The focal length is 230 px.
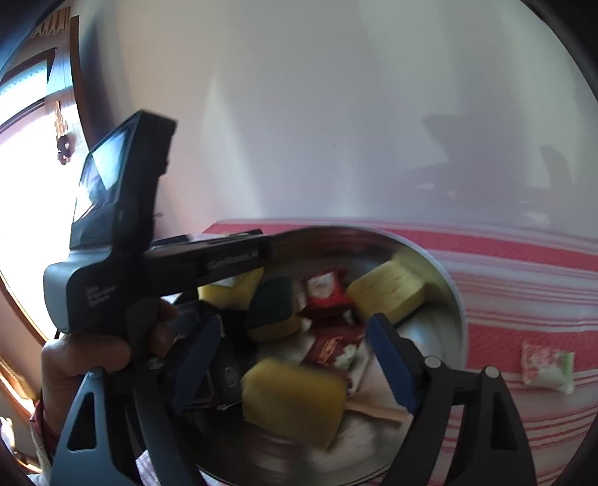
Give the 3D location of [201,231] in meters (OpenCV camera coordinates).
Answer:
(-0.262, -0.065, 0.629)

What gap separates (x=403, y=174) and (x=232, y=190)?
34.5cm

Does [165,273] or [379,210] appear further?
[379,210]

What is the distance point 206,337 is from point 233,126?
403mm

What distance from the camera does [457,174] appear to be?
0.249 meters

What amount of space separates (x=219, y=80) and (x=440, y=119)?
1.228ft

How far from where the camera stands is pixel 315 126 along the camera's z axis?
1.026ft

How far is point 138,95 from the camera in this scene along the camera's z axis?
0.420 metres

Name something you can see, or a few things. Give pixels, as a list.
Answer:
- cloth (523,268)
- green-topped sponge (273,311)
- blurred yellow sponge (292,402)
- bowl (454,298)
- pale yellow sponge (387,293)

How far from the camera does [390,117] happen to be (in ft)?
0.832

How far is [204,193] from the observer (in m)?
0.530

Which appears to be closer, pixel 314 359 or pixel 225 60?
pixel 314 359

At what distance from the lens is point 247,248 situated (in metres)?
0.129

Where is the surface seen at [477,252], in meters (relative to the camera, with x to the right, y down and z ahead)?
(0.277, -0.003, 0.265)

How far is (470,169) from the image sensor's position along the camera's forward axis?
0.233 meters

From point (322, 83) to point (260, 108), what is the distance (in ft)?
0.388

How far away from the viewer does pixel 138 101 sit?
43.4 centimetres

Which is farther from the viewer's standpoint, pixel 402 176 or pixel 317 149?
pixel 317 149
